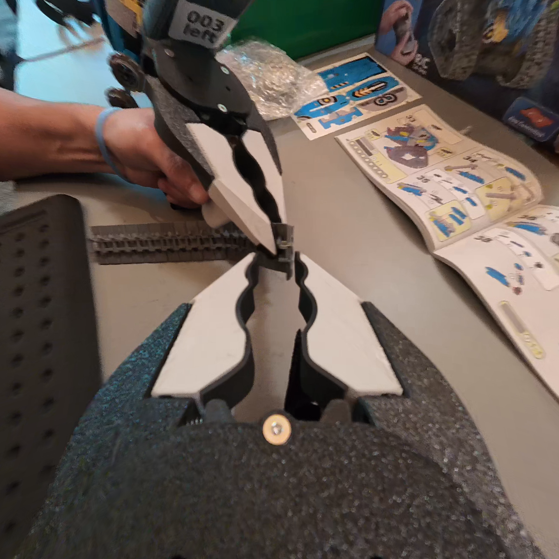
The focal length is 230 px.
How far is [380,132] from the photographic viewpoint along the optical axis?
290mm

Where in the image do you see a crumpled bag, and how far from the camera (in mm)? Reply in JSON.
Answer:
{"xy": [266, 75], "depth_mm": 277}

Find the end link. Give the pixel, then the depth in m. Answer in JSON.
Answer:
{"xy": [286, 242], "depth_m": 0.169}

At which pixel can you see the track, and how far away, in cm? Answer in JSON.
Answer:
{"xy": [169, 242], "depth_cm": 22.8}

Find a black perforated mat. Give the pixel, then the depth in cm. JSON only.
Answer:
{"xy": [39, 302], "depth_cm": 20.5}

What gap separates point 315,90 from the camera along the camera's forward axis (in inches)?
10.90

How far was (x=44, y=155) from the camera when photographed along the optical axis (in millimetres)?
263

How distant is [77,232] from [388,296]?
319 millimetres

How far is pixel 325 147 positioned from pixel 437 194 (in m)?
0.141

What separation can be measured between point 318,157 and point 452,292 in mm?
206

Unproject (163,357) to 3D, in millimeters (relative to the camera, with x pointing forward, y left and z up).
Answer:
(72, 36, -24)

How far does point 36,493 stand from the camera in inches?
5.95

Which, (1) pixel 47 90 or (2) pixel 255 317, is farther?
(1) pixel 47 90

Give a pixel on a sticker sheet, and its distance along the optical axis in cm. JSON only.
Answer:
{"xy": [354, 93], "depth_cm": 32.6}

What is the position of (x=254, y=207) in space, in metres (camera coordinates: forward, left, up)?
(0.162, 0.018, 0.050)

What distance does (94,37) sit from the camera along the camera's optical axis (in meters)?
0.432

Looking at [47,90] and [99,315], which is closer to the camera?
[99,315]

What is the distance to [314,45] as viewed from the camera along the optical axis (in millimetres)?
360

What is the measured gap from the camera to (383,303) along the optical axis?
209mm

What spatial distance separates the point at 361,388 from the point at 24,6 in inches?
37.02

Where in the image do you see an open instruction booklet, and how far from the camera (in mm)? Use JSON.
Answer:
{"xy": [453, 196], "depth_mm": 227}

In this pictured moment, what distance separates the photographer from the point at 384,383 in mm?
65

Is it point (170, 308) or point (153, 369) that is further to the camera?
point (170, 308)
